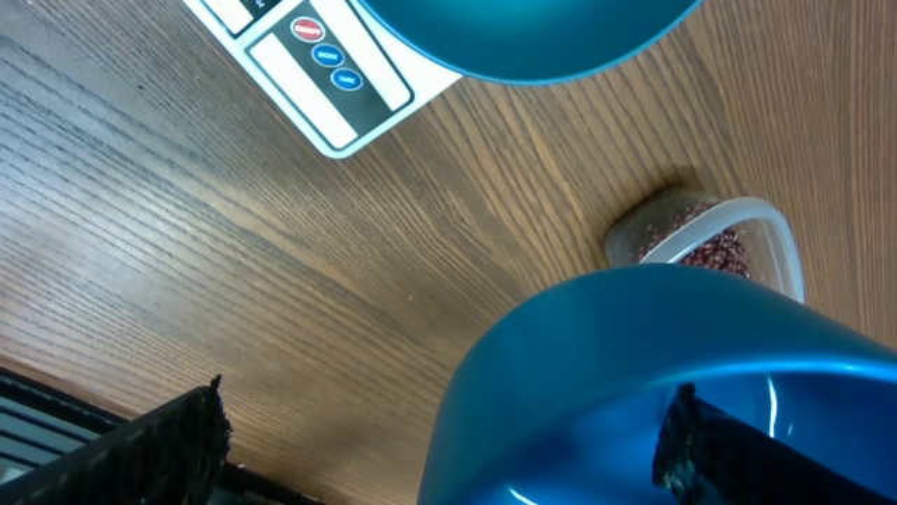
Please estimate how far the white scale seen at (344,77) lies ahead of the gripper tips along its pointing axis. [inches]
7.0
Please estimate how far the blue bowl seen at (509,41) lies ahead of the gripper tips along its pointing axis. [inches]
5.4
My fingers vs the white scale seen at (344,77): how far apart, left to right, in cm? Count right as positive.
-5.4
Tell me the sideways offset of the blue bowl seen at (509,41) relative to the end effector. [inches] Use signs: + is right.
1.0
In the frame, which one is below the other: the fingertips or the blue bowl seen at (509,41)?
the fingertips
